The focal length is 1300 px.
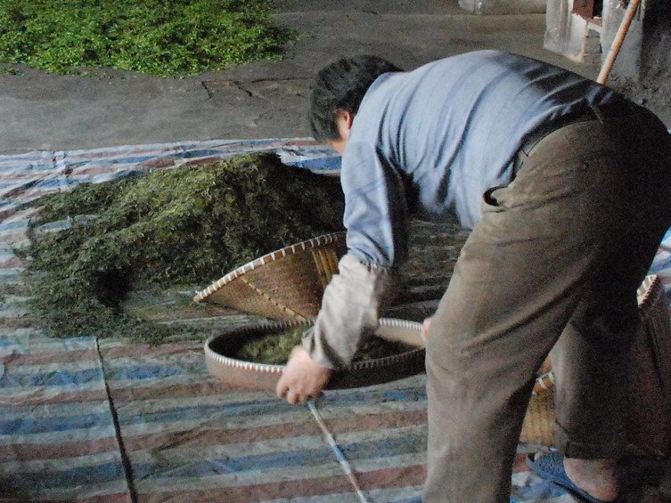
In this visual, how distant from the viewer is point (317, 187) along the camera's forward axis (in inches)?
204

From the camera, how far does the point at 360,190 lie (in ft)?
9.79

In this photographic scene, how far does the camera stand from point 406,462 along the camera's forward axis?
3.60m

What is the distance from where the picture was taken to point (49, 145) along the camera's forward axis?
660 centimetres

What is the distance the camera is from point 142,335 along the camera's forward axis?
4.32m

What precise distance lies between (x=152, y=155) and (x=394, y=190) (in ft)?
11.3

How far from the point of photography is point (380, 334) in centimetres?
396

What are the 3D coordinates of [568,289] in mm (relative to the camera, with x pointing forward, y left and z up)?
(2887, -499, -78)

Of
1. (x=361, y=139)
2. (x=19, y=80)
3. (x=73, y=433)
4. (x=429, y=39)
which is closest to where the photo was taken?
(x=361, y=139)

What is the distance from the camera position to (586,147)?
285 cm

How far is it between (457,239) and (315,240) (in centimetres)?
122

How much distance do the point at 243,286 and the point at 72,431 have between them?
785 millimetres

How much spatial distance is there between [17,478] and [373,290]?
1172mm

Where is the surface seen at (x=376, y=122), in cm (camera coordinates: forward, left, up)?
(298, -9, 30)

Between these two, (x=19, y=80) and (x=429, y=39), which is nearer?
(x=19, y=80)

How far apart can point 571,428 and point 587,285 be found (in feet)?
1.73

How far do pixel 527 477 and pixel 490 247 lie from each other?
89 cm

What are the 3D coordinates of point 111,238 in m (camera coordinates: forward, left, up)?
(4.92, 0.85, 0.05)

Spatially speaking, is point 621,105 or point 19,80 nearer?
point 621,105

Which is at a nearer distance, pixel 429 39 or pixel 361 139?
pixel 361 139

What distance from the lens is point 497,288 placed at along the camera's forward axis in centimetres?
289

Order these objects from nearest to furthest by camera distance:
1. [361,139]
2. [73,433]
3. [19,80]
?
[361,139] < [73,433] < [19,80]

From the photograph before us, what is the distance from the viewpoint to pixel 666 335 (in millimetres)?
3605
